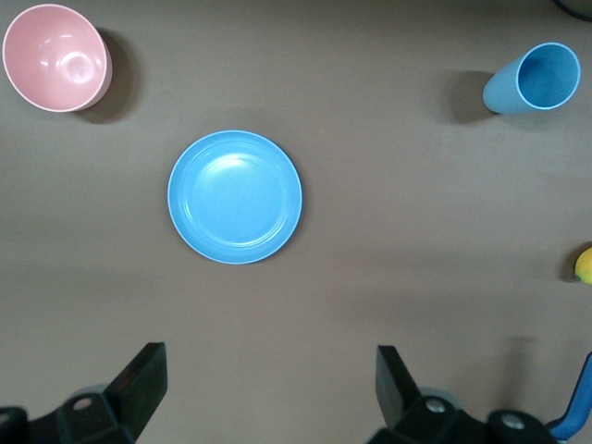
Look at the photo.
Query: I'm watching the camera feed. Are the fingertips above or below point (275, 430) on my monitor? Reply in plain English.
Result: In the picture, the fingertips are above point (275, 430).
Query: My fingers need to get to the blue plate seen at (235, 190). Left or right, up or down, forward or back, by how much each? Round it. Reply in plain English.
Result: In gripper coordinates, the offset from the fingertips to the blue plate is 3 inches left, 3 inches up and 15 inches forward.
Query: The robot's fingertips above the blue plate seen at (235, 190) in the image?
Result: No.
